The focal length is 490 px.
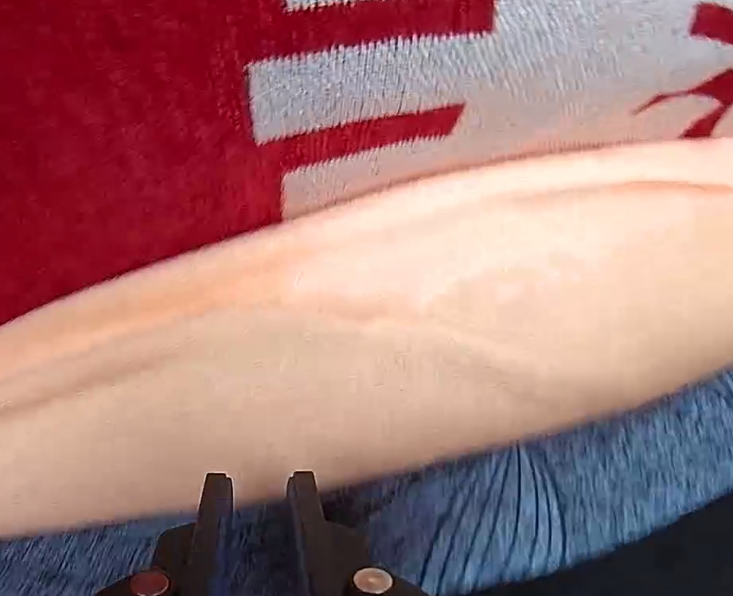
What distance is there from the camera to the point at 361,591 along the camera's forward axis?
2.80 inches

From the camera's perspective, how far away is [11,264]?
0.12 meters

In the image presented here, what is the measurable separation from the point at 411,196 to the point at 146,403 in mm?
100

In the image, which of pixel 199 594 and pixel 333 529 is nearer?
pixel 199 594

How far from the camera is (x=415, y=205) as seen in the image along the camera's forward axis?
0.473 ft

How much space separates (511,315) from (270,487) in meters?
0.08

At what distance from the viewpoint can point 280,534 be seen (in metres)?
0.12

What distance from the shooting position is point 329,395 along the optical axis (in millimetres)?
131

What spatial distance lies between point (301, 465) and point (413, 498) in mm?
32

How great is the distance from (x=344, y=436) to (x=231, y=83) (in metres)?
0.09

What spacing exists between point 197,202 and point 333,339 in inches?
2.10

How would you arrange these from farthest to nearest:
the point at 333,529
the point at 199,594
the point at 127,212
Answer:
the point at 127,212 > the point at 333,529 > the point at 199,594

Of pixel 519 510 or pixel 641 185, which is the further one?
pixel 641 185

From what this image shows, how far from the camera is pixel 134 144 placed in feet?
0.34

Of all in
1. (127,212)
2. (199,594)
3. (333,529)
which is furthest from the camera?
(127,212)

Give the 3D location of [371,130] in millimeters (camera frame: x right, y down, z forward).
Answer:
(3, -44, 124)

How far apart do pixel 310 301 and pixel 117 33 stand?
0.286 ft

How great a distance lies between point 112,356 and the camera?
13.2cm

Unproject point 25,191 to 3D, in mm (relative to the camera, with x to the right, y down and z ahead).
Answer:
(-84, -30, 100)

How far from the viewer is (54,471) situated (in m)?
0.12

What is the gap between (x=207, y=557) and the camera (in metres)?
0.08

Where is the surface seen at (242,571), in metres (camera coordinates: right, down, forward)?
(-0.030, 0.070, 0.109)

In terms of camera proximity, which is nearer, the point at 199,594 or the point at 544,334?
the point at 199,594
